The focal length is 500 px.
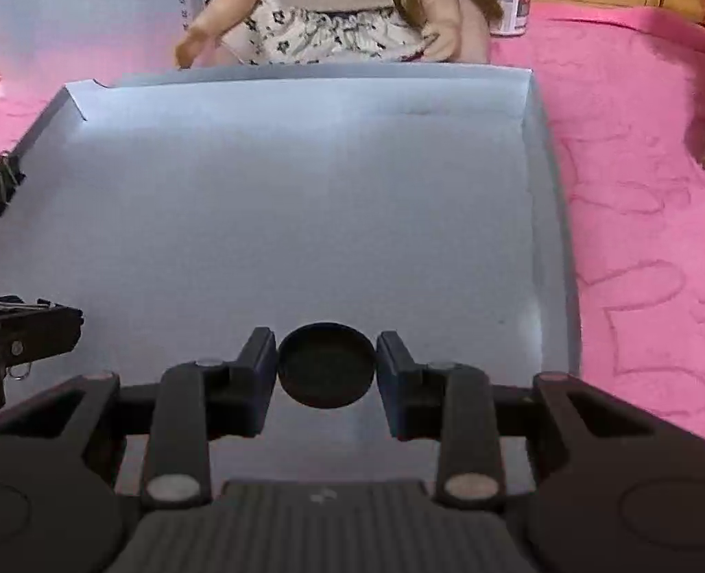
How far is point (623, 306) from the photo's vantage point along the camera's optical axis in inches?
8.09

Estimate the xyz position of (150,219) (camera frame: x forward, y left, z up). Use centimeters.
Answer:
(25.5, 10.7, 3.4)

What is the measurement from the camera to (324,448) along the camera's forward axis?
0.189m

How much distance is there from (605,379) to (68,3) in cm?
42.9

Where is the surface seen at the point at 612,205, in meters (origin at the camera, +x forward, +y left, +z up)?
(0.234, -0.133, 0.037)

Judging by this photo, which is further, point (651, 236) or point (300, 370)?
point (651, 236)

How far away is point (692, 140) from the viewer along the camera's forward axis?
0.819 feet

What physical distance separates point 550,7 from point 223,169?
0.889ft

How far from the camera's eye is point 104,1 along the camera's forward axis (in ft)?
1.000

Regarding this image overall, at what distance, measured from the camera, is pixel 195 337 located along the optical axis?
0.716 ft

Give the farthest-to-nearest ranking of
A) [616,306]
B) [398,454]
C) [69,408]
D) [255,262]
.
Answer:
[255,262], [616,306], [398,454], [69,408]

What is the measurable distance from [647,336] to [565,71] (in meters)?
0.188

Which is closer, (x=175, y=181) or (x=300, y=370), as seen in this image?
(x=300, y=370)

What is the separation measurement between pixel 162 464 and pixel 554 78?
31.6 cm

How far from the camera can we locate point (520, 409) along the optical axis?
0.089 m

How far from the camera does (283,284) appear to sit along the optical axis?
0.228 metres

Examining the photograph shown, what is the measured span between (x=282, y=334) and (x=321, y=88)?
141mm

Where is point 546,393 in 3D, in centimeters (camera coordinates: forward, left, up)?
(8.5, -3.4, -2.0)

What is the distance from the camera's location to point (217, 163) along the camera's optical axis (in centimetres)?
27.0

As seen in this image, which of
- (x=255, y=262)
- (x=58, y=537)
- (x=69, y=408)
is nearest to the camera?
(x=58, y=537)

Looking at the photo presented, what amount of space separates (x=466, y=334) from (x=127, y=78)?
0.258 m

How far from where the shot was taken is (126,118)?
29.9 cm

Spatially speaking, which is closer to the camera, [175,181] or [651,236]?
[651,236]
